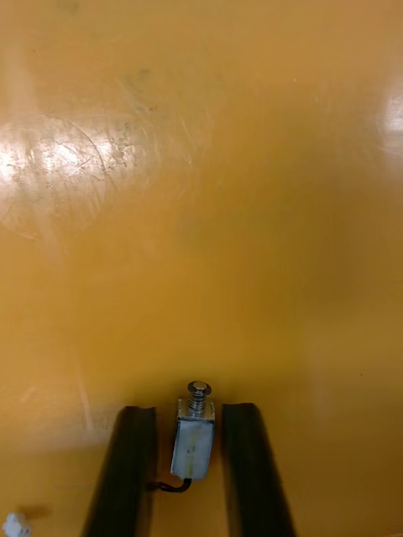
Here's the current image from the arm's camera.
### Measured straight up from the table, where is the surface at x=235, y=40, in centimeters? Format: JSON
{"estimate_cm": 0}

